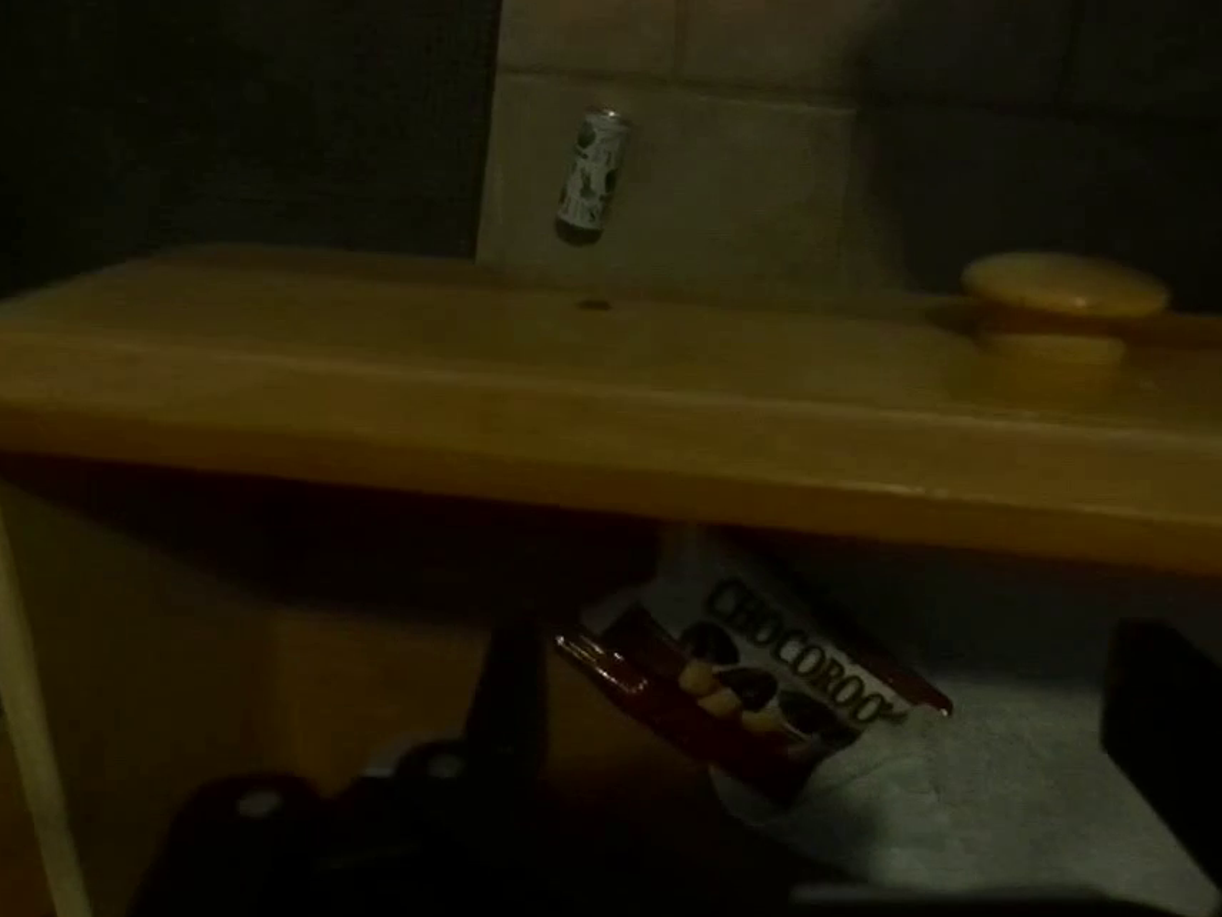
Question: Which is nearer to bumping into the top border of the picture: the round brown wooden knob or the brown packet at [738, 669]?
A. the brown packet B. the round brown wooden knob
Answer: B

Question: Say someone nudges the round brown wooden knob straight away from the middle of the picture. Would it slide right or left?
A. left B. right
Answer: B

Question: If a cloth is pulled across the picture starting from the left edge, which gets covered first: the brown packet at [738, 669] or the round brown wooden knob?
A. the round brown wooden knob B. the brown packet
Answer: B

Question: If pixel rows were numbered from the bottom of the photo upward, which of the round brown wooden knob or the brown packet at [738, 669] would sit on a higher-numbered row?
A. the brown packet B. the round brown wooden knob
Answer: B

